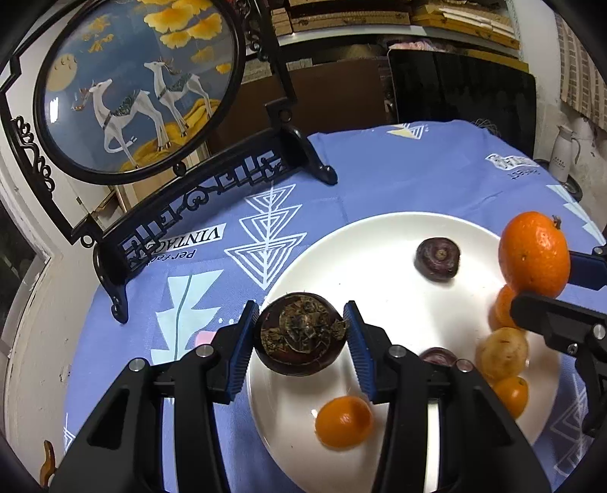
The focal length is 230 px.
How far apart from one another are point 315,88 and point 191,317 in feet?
3.22

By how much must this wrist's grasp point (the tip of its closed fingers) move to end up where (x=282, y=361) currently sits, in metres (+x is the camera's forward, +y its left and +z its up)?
(-0.037, 0.008, -0.015)

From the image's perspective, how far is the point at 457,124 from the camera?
1.332 ft

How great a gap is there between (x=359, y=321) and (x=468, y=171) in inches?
13.25

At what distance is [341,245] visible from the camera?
21.4 cm

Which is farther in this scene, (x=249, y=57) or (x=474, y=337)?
(x=249, y=57)

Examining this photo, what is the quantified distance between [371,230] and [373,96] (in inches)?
36.65

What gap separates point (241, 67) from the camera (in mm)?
235

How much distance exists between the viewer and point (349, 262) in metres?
0.21

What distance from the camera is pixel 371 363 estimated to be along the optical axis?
0.239 feet

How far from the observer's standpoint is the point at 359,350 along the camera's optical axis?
0.09m

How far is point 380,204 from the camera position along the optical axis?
0.927 feet

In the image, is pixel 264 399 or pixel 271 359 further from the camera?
pixel 264 399

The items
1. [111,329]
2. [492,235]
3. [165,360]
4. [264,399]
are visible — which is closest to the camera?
[264,399]

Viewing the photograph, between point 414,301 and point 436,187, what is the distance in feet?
0.61

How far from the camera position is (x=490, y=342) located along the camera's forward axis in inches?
4.58

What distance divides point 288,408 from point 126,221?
0.31 m

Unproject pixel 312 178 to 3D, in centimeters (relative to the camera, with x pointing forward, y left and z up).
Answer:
(36.7, -2.0, 11.5)

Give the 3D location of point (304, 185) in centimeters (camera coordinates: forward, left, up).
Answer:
(35.8, -0.7, 10.1)

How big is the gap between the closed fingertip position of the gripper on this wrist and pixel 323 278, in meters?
0.08

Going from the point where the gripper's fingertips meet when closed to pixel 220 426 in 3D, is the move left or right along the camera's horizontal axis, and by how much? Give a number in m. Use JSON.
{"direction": "left", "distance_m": 0.067}

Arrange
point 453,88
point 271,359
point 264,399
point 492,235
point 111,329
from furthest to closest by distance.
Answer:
point 453,88 → point 111,329 → point 492,235 → point 264,399 → point 271,359

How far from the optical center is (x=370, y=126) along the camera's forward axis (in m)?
0.93

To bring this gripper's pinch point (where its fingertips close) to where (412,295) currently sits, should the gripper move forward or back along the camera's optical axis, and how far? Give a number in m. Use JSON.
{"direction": "forward", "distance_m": 0.053}

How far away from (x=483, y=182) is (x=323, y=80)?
33.11 inches

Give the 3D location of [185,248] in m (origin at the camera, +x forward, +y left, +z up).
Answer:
(0.319, 0.172, 0.002)

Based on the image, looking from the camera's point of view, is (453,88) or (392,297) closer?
(392,297)
